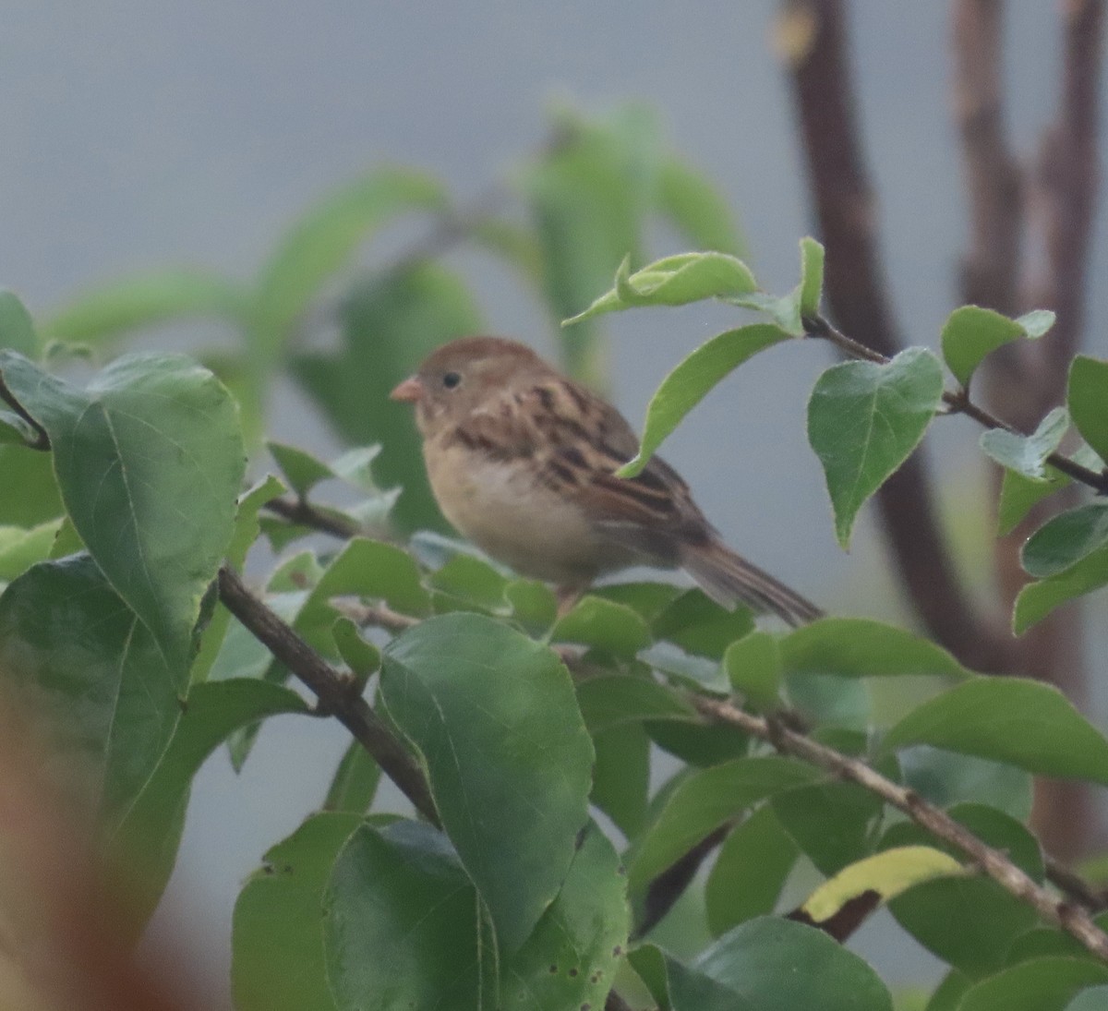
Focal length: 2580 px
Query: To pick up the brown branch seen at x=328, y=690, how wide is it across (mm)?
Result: 8
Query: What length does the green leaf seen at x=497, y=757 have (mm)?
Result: 81
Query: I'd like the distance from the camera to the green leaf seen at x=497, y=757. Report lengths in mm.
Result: 641
